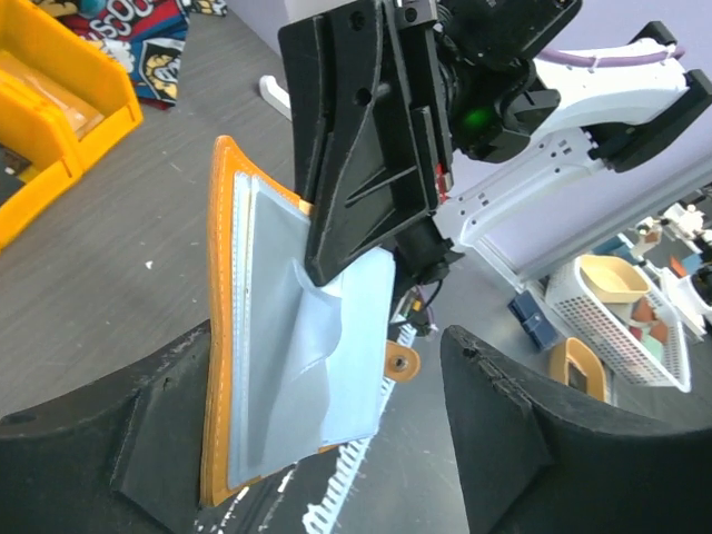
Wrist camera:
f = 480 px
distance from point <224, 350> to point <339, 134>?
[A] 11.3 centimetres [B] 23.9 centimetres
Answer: A
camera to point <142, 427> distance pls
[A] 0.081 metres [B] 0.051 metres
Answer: A
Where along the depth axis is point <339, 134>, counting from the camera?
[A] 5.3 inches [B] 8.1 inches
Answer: B
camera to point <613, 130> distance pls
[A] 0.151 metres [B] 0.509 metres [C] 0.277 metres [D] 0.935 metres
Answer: B
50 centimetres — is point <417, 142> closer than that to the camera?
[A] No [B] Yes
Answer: B
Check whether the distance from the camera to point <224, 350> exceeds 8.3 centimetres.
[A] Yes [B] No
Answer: A
